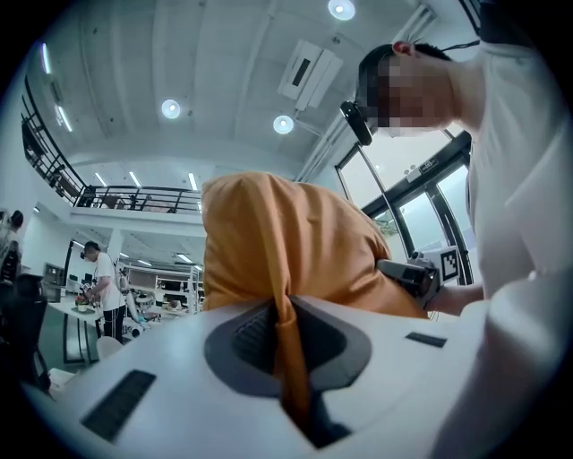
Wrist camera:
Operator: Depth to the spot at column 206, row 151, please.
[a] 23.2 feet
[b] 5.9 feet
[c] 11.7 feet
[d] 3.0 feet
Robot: [c] 11.7 feet
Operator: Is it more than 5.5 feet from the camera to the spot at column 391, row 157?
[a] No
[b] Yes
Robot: [b] Yes
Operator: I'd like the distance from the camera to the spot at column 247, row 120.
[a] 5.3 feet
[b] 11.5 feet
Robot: [b] 11.5 feet
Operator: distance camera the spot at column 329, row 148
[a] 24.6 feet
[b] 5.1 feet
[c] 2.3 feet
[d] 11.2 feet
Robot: [d] 11.2 feet
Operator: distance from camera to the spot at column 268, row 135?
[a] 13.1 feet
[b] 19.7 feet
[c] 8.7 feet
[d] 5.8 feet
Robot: [a] 13.1 feet
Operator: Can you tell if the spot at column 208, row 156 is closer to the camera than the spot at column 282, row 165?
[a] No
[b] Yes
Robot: [b] Yes
